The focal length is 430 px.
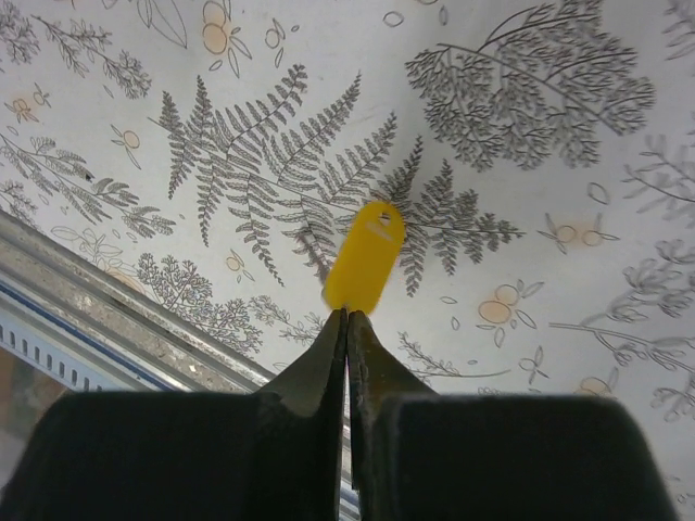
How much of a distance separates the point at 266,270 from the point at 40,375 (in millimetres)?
246

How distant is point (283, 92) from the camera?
162 mm

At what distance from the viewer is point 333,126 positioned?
163 millimetres

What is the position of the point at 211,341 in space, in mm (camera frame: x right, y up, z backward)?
(-81, -44, -245)

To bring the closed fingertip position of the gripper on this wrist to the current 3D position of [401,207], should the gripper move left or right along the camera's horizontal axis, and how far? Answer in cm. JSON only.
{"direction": "right", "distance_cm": 2.1}

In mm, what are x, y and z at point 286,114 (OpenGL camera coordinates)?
(-26, 59, -166)

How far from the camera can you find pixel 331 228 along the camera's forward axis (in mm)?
184

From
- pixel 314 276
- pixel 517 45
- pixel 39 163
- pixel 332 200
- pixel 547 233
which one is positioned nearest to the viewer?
pixel 517 45

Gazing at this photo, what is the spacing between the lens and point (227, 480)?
30 mm

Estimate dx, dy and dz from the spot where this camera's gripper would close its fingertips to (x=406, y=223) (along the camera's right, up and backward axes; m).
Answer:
(0.023, 0.036, -0.023)

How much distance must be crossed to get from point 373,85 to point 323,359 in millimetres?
102

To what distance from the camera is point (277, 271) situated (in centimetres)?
20.5

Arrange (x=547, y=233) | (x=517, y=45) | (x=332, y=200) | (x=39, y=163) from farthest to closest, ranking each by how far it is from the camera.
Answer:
(x=39, y=163)
(x=332, y=200)
(x=547, y=233)
(x=517, y=45)

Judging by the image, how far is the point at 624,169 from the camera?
13.9cm

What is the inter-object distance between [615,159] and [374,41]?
89 mm

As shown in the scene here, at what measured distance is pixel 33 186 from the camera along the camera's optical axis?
23.0 centimetres

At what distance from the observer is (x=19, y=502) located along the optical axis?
29mm

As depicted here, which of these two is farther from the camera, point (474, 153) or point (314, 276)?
point (314, 276)

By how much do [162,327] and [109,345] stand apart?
58 mm

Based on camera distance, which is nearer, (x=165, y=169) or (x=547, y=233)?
(x=547, y=233)

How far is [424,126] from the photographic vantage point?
15.2cm

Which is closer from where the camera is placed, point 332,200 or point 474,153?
point 474,153

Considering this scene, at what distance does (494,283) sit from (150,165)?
0.538 feet

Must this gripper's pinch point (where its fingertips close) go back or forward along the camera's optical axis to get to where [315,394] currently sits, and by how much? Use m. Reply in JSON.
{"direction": "back", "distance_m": 0.072}

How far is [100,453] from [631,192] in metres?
0.162

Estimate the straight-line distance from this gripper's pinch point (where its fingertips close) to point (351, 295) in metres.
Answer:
0.012

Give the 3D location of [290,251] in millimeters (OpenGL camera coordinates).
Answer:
(-28, 7, -197)
